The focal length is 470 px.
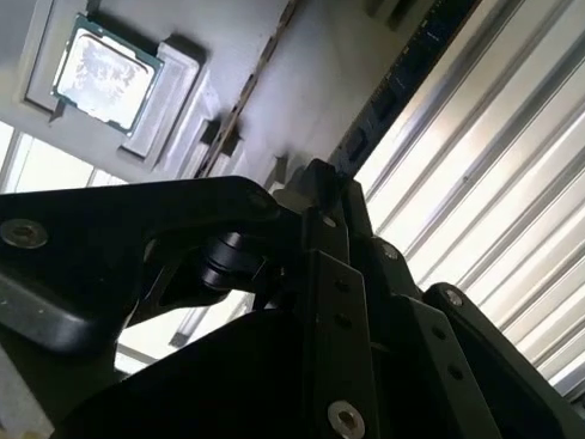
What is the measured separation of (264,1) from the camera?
0.186 metres

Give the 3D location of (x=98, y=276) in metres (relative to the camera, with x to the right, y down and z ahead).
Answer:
(-0.030, 0.009, 0.073)

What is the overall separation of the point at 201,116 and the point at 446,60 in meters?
0.111

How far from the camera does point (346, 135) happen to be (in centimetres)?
15.9

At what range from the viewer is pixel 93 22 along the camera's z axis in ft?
0.614

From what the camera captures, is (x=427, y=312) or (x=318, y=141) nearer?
(x=427, y=312)

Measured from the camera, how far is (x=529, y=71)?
203 mm

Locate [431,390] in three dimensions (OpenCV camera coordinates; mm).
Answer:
(22, 27, 75)

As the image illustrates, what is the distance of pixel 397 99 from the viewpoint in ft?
0.438

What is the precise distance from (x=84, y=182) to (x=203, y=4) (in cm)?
10.8

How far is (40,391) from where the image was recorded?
2.49 inches

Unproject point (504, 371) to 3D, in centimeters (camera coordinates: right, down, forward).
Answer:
(4.2, 3.0, 9.3)

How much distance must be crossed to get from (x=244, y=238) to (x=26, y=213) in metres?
0.042

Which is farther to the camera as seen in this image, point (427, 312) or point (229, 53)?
point (229, 53)

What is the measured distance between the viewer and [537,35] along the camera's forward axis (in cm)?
19.5

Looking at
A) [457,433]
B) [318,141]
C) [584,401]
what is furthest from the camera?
[584,401]

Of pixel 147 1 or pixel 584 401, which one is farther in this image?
pixel 584 401

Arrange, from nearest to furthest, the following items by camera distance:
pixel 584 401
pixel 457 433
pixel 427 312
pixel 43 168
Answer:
pixel 457 433, pixel 427 312, pixel 43 168, pixel 584 401

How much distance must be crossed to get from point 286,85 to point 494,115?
0.097 m

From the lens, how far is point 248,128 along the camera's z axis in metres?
0.212

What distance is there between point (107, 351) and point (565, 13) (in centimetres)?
21.3

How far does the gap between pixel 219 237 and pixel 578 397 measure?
1.003 feet

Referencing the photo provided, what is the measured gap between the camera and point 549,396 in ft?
0.292
